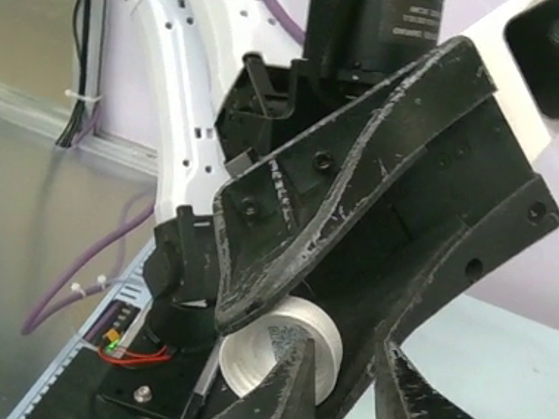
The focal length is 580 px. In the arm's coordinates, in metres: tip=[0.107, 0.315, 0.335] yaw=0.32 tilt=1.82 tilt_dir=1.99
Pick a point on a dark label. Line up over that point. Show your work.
Dark label: pixel (409, 22)
Going straight down, the gripper lands at: (337, 366)
Gap right in the image ≈ 0.008 m
Gap up in the image ≈ 0.165 m
Image right, in the arm's axes = (cos(yaw), sin(yaw)) = (cos(0.32), sin(0.32)) = (0.949, 0.315)
Image up, in the arm's axes = (-sin(yaw), cos(yaw)) = (-0.315, 0.949)
Move = gap right × image right + gap up × image up = 0.008 × (0.949, 0.315) + 0.165 × (-0.315, 0.949) = (-0.044, 0.159) m
Goal = tip + move = (0.107, 0.315) + (-0.044, 0.159) = (0.063, 0.474) m
Distance to move = √((-0.044)² + 0.159²) = 0.165 m
Lined up to begin with (within 0.02 m)? 0.165 ≥ 0.02, so no
